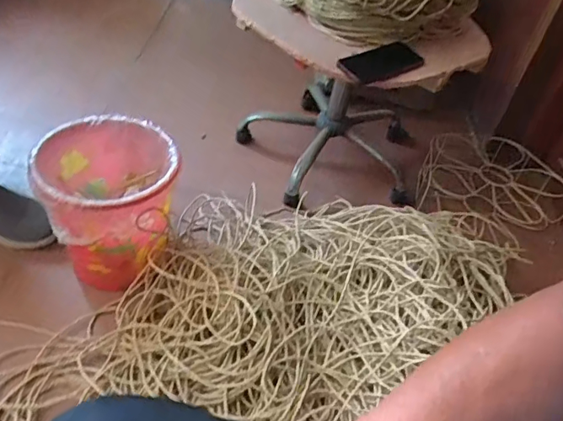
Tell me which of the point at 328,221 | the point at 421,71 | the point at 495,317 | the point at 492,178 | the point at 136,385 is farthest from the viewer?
the point at 492,178

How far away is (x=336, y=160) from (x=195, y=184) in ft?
1.172

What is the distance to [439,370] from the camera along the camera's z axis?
344mm

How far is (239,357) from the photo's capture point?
2.684ft

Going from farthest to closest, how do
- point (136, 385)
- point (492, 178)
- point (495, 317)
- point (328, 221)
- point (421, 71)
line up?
point (492, 178) > point (328, 221) > point (421, 71) > point (136, 385) > point (495, 317)

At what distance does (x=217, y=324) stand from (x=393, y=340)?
0.300m

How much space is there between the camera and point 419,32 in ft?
3.170

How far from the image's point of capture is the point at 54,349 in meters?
0.851

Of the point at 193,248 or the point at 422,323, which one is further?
the point at 193,248

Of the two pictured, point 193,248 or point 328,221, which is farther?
point 328,221

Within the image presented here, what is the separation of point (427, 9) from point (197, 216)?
1.980ft

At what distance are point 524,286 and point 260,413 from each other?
0.743m

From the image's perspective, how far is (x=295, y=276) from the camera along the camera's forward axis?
914 mm

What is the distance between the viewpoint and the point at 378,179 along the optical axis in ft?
3.983

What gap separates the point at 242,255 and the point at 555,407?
0.644 metres

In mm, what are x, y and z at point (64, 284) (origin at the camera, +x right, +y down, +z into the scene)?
(-423, 144, 964)

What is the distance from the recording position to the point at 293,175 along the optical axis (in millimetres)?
1165

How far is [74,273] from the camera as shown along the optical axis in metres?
0.977

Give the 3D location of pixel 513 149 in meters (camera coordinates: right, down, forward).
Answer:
(0.600, -0.158, 1.278)

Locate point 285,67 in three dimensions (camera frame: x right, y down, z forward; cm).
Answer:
(1.1, -41.9, 145.3)

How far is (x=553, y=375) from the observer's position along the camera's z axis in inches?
13.55

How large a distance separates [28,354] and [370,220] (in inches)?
26.41

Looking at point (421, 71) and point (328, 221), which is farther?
point (328, 221)
